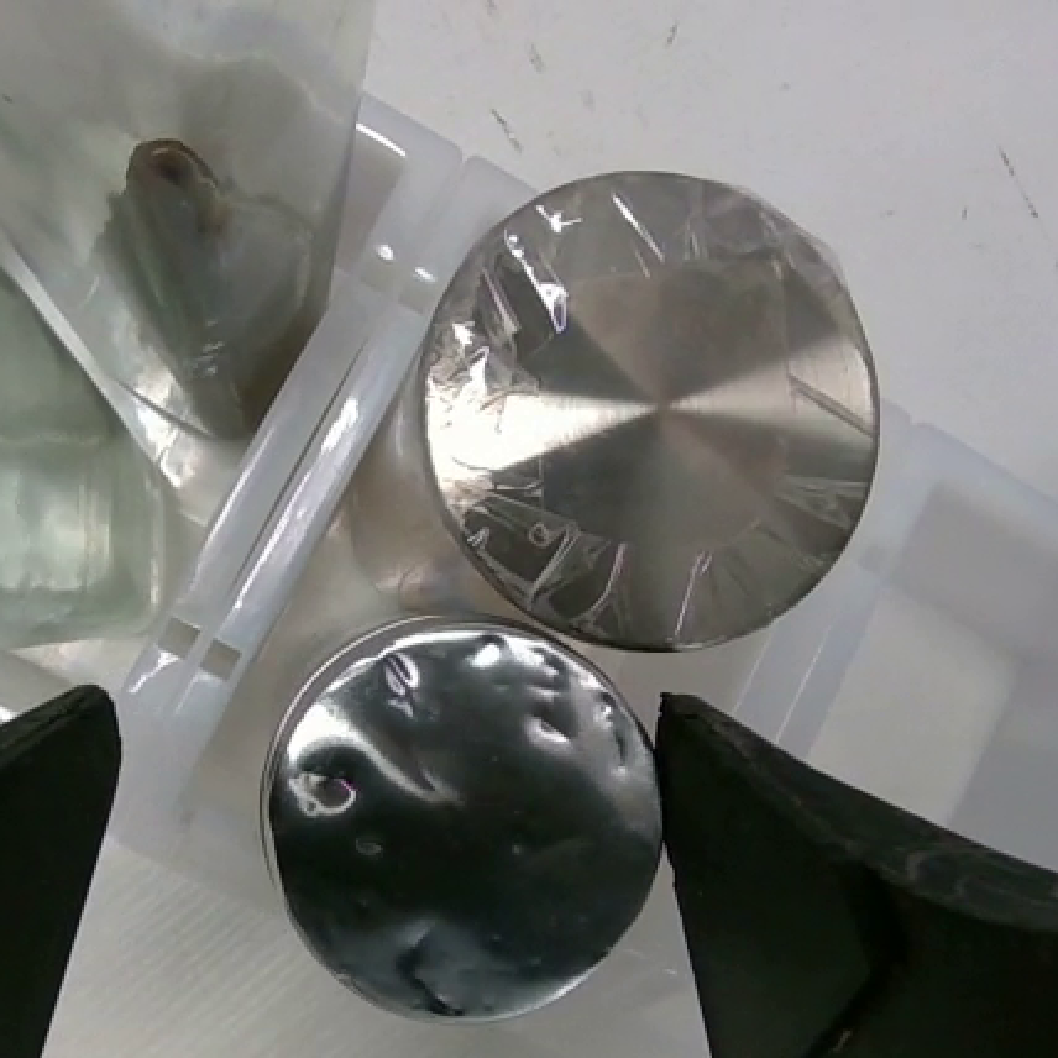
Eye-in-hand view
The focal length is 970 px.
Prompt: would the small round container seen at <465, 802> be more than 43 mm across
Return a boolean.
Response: True

